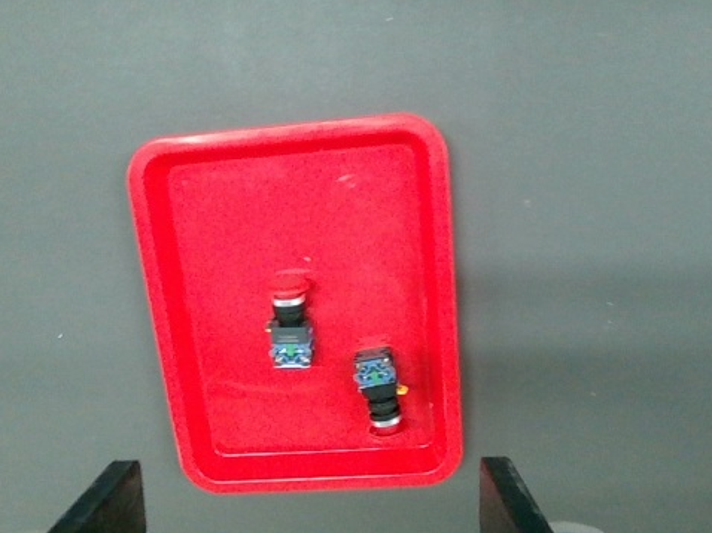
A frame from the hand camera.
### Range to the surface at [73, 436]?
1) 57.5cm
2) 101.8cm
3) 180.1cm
1

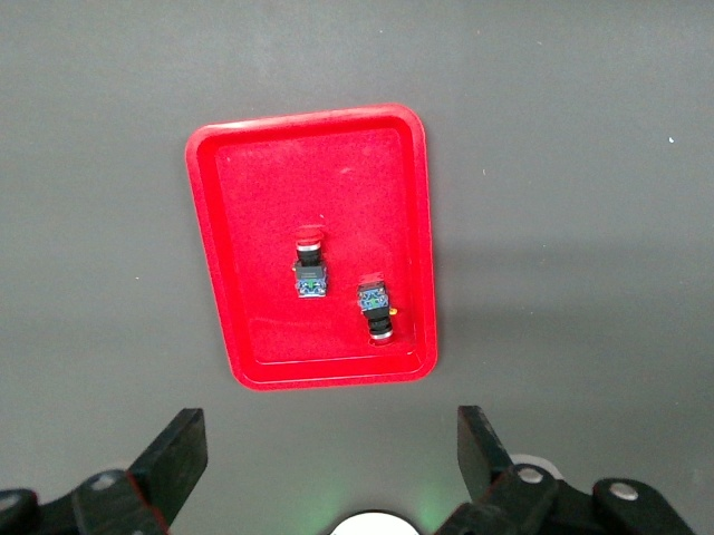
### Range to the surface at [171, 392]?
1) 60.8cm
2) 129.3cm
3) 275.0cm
1

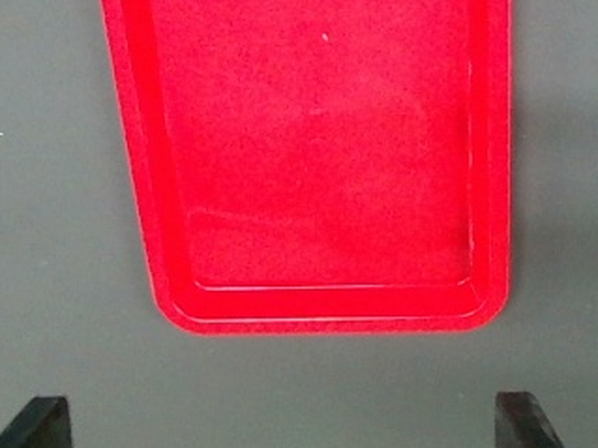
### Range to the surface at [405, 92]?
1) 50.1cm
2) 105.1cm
1

